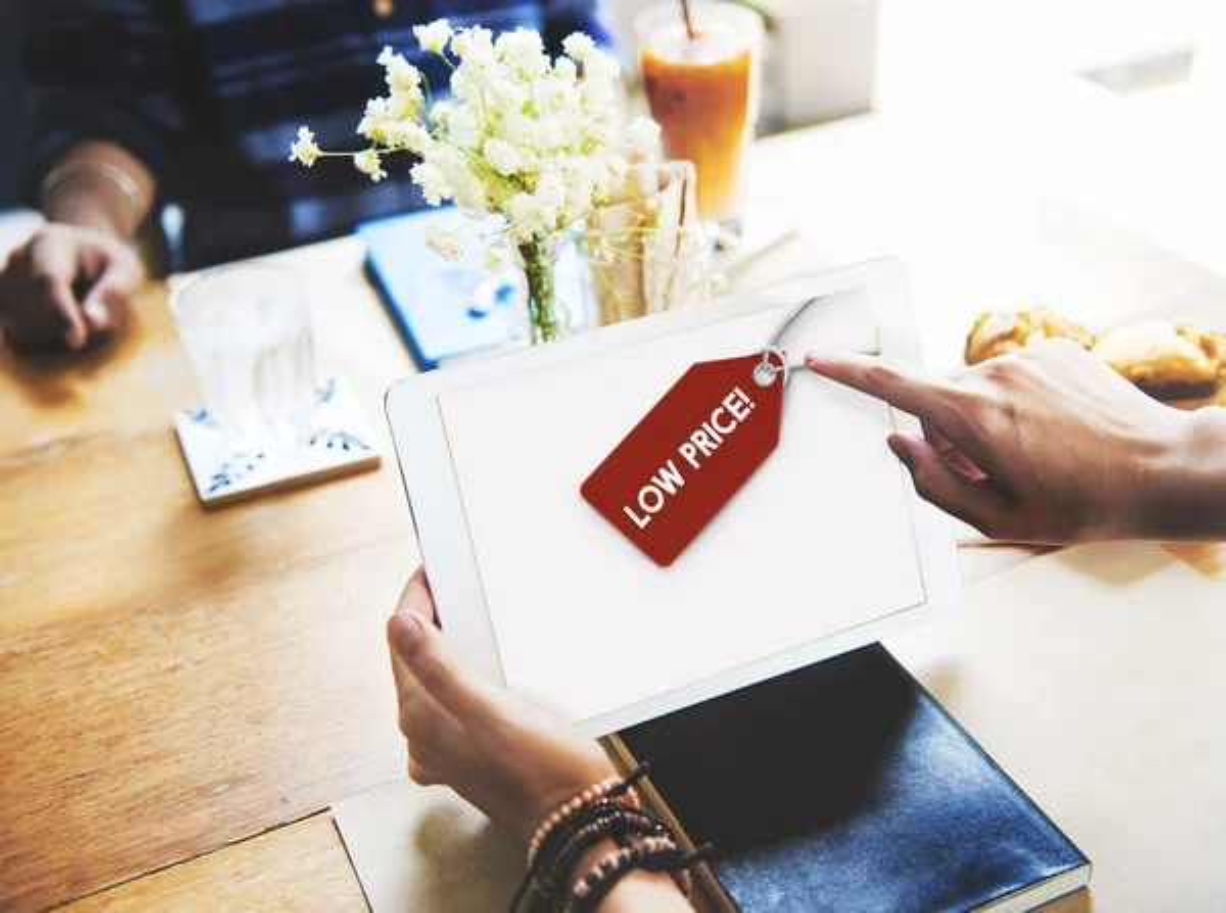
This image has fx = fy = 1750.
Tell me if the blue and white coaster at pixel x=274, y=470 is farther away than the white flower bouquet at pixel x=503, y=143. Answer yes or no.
yes
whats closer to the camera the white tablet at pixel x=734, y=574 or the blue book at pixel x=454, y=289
That would be the white tablet.
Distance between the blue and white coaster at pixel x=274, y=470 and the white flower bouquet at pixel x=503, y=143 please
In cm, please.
My estimate is 23.3 centimetres.
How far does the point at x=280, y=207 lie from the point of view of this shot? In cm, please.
Estimated at 132.5 centimetres.
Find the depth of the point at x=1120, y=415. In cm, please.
74.0 centimetres from the camera.
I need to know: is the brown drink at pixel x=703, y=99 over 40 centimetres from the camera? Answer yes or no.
yes
